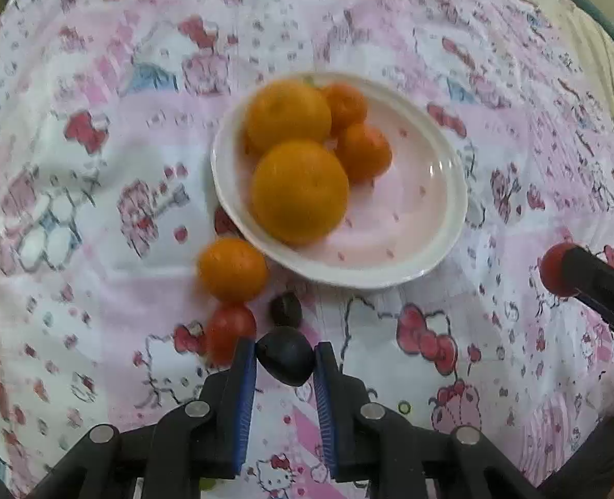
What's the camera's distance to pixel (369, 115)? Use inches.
Depth: 10.5 inches.
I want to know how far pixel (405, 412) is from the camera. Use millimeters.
187 millimeters, roughly.
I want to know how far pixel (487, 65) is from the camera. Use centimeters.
It's 33.4 centimeters away.
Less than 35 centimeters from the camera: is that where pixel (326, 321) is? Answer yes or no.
Yes
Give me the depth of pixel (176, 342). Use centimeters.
Close to 18.1 centimeters.
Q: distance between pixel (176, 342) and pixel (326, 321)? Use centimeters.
Roughly 9.9 centimeters.
